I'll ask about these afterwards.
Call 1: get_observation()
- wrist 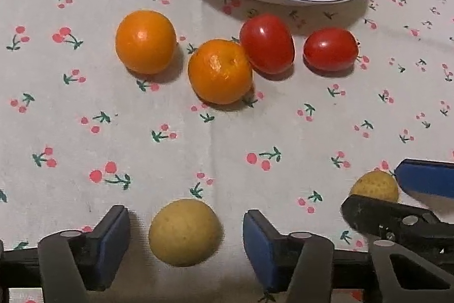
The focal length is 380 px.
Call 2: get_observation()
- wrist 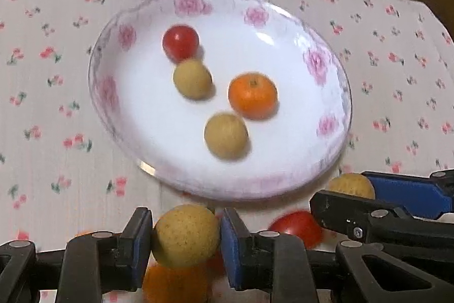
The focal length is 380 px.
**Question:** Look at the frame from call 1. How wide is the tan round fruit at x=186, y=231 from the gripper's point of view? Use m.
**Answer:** 0.032 m

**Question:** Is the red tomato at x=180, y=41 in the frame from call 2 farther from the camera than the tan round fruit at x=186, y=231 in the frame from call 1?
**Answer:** yes

